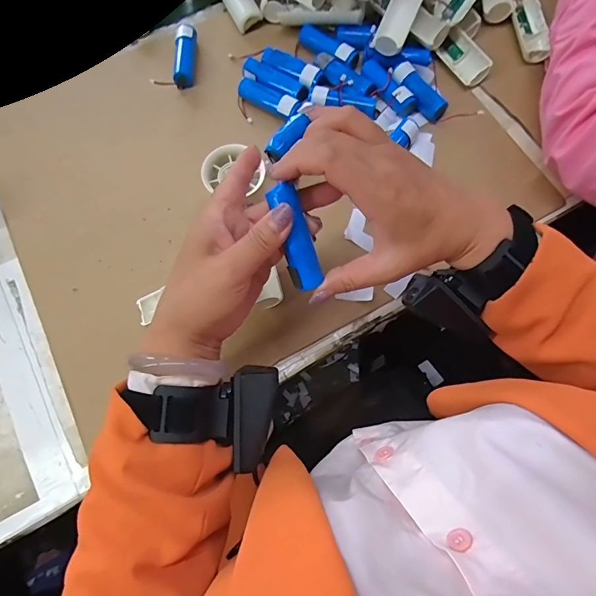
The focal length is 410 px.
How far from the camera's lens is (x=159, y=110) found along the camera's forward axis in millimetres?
463

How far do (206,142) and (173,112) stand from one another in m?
0.06

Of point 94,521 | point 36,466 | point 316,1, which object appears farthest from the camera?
point 316,1

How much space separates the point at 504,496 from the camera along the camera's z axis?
19.4cm

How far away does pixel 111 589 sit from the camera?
9.12 inches

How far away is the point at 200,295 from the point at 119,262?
196 mm

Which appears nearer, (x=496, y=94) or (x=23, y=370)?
(x=23, y=370)

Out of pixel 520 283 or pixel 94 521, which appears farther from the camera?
pixel 520 283

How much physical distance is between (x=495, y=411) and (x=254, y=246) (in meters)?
0.17

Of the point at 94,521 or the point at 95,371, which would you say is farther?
the point at 95,371

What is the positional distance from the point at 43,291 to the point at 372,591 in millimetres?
380

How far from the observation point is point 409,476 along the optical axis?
23.6 centimetres

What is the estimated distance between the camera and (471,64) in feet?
1.49

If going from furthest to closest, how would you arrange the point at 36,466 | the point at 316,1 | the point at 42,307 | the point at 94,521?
the point at 316,1 > the point at 42,307 > the point at 36,466 > the point at 94,521

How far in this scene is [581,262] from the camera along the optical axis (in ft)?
0.96

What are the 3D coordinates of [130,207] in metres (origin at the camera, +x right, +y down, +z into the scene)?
(-0.173, -0.094, 0.425)

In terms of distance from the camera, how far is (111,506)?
24.7cm

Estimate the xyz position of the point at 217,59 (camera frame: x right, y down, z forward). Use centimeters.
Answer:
(-9.5, -28.0, 48.3)

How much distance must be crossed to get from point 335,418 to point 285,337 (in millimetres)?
148

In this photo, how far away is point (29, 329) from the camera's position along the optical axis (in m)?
0.39

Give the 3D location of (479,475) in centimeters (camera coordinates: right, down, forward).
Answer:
(9.2, 9.0, 20.8)

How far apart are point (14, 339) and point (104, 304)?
0.283 ft

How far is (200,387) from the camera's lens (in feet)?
0.88
